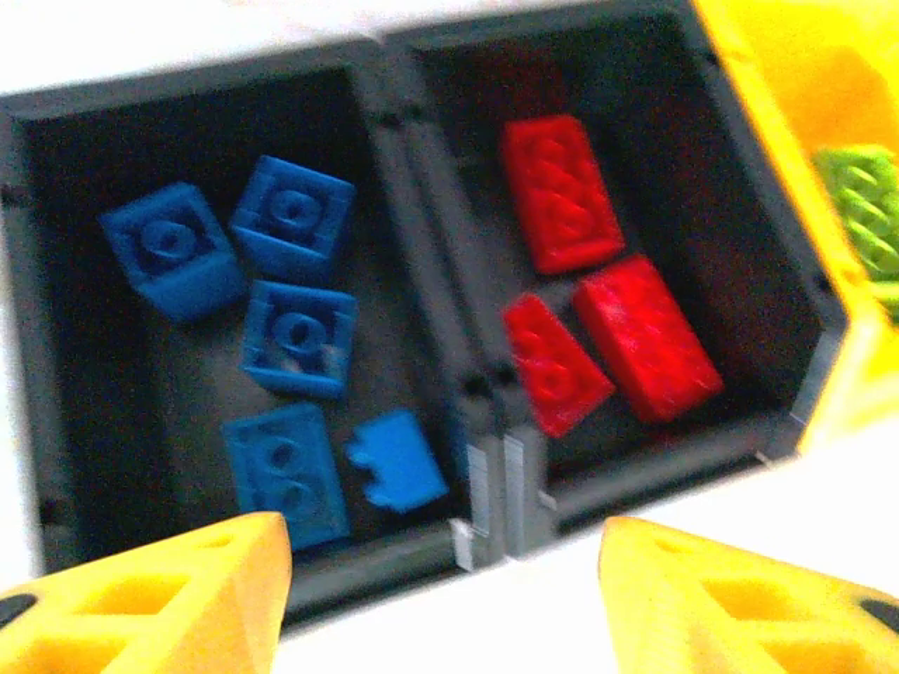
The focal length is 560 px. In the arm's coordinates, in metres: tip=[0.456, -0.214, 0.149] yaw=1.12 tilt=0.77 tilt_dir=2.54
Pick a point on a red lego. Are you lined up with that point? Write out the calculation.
Red lego: pixel (635, 322)
Where the gripper would land if it went straight down: (402, 529)
Offset right in the image ≈ 0.095 m
Offset up in the image ≈ 0.082 m
Image right, in the arm's axes = (cos(yaw), sin(yaw)) = (cos(1.12), sin(1.12)) = (0.436, 0.900)
Image up, in the arm's axes = (-sin(yaw), cos(yaw)) = (-0.900, 0.436)
Move = offset right × image right + offset up × image up = 0.095 × (0.436, 0.900) + 0.082 × (-0.900, 0.436) = (-0.032, 0.121) m
Goal = tip + move = (0.456, -0.214) + (-0.032, 0.121) = (0.424, -0.093) m
Distance to move = √((-0.032)² + 0.121²) = 0.125 m
Lined up (within 0.02 m)? 0.125 ≥ 0.02, so no
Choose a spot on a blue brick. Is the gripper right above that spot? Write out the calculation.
Blue brick: pixel (278, 450)
Where the gripper would land if it went straight down: (402, 529)
Offset right in the image ≈ -0.044 m
Offset up in the image ≈ 0.027 m
Image right, in the arm's axes = (cos(yaw), sin(yaw)) = (cos(1.12), sin(1.12)) = (0.436, 0.900)
Image up, in the arm's axes = (-sin(yaw), cos(yaw)) = (-0.900, 0.436)
Move = offset right × image right + offset up × image up = -0.044 × (0.436, 0.900) + 0.027 × (-0.900, 0.436) = (-0.043, -0.028) m
Goal = tip + move = (0.456, -0.214) + (-0.043, -0.028) = (0.413, -0.242) m
Distance to move = √((-0.043)² + (-0.028)²) = 0.051 m
Lined up (within 0.02 m)? 0.051 ≥ 0.02, so no
